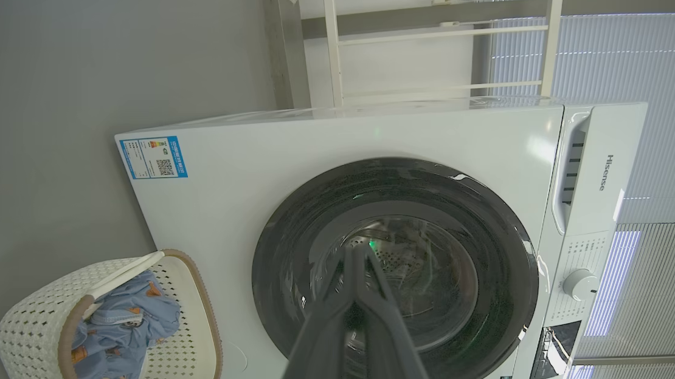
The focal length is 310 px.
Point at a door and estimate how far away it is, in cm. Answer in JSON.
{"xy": [491, 245], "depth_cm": 44.4}
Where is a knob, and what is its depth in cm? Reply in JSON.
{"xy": [581, 286], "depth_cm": 48.3}
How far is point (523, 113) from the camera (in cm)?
38.7
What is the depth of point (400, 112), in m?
0.413
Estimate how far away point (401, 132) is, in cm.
40.9
